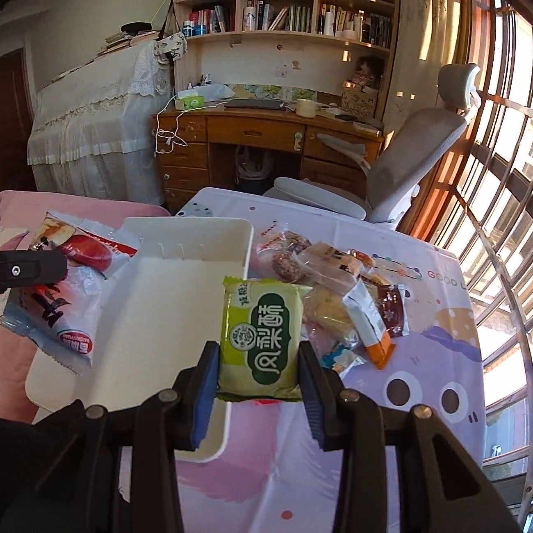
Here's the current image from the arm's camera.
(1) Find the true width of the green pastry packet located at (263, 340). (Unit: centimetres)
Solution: 4 cm.
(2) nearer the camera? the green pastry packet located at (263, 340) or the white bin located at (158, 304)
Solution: The green pastry packet.
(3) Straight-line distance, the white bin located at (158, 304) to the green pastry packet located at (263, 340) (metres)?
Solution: 0.29 m.
